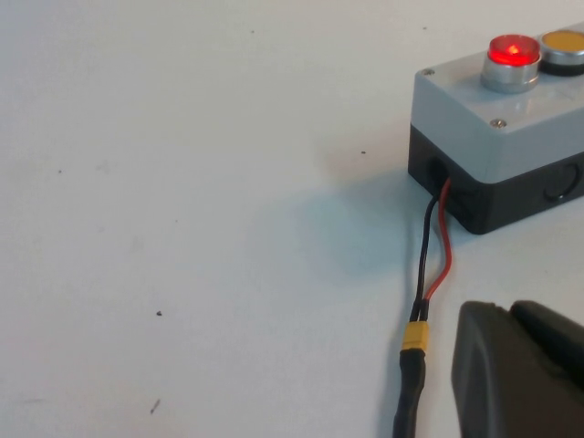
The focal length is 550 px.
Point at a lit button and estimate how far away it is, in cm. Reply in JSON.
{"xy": [514, 53], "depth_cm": 26.9}
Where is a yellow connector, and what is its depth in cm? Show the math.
Pixel: (417, 337)
Edges: (414, 349), (416, 321)
Size in the image = √((416 - 414)² + (349 - 321)²) = 28 px
True size ≈ 1.3 cm
Depth = focal length · true size / size in the image = 550 · 1.3 / 28 = 25.5 cm
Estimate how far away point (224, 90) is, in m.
0.449
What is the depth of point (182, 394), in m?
0.248
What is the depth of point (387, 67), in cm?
45.0
